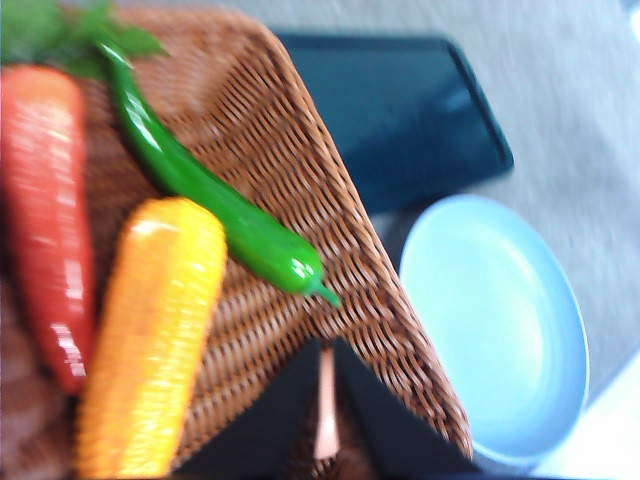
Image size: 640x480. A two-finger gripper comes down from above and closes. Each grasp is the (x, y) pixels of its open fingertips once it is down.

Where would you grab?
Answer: [[422, 196], [442, 228]]

